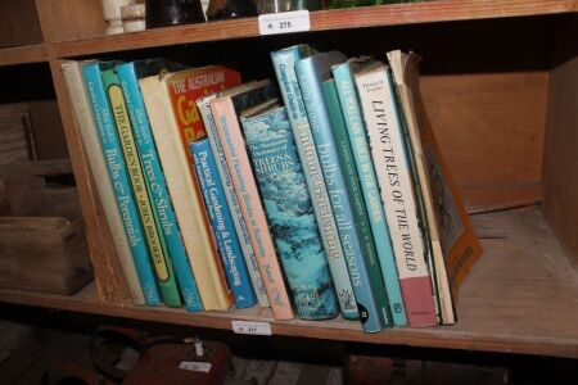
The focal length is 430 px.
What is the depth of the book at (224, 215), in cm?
66.2
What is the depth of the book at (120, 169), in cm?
67.7
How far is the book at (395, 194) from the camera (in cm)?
55.7
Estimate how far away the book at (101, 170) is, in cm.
68.3
